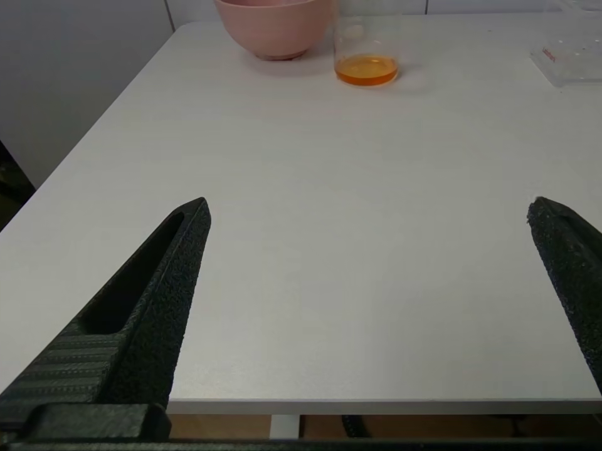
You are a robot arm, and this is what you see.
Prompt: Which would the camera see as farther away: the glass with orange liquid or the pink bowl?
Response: The glass with orange liquid.

